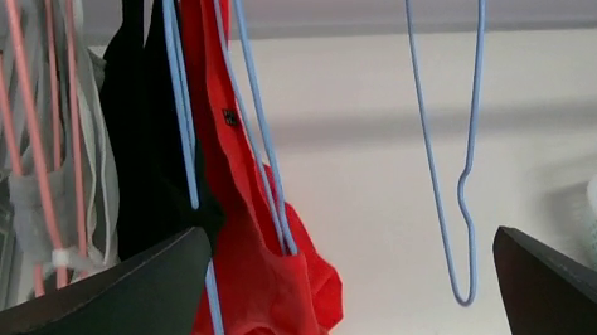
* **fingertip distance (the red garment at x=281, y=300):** 15.6 cm
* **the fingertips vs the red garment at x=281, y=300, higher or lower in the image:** higher
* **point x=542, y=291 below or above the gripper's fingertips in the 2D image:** below
